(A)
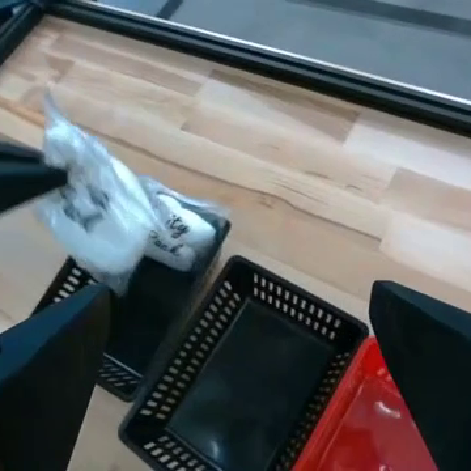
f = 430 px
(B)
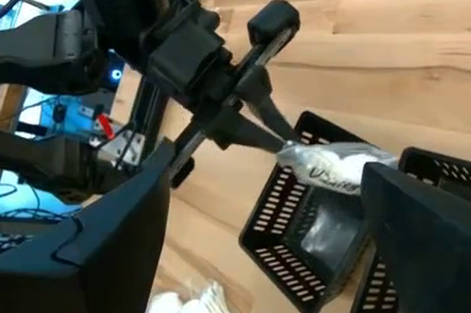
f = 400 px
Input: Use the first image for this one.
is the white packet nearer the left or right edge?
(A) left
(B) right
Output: (A) left
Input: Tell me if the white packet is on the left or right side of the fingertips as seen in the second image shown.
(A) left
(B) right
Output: (B) right
